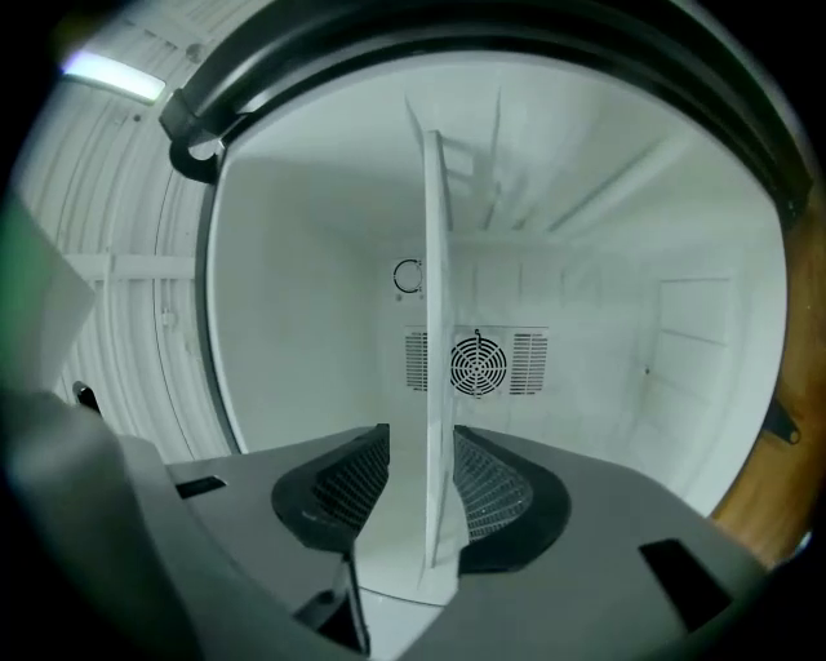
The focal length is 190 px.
Prompt: How wide is the round fan grille from the gripper's point of view (millimetres)? Return JSON.
Response: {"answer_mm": 80}

Prompt: What distance is the round fan grille from the camera at (millimetres)? Return JSON.
Response: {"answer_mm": 249}

